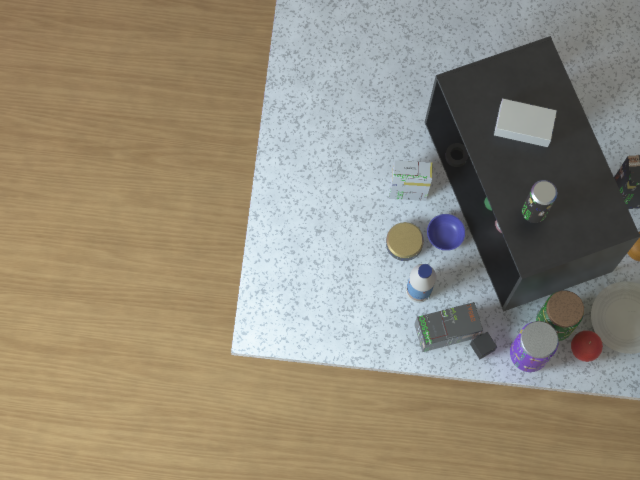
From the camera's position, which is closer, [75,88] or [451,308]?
[451,308]

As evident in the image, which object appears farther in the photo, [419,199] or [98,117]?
[98,117]

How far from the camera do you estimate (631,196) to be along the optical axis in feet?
11.126

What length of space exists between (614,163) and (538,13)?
0.414 m

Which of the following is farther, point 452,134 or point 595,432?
point 595,432

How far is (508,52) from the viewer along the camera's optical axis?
327.8 centimetres

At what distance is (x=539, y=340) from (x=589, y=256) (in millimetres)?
216

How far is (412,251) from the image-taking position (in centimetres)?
341.0

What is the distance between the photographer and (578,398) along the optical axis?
4123 mm

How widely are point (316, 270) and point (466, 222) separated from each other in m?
0.364

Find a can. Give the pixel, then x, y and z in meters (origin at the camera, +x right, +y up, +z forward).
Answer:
(539, 201), at (0.444, 0.078, 3.043)

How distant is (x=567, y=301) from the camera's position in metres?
3.273

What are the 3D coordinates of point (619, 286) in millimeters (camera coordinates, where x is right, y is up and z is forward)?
(679, -105, 3414)

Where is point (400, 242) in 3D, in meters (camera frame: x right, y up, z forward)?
(0.183, -0.006, 3.416)

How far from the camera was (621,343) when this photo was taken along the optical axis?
3385mm

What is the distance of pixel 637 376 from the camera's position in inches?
132.88

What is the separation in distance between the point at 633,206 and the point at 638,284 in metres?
0.187

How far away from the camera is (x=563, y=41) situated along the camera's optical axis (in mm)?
3602
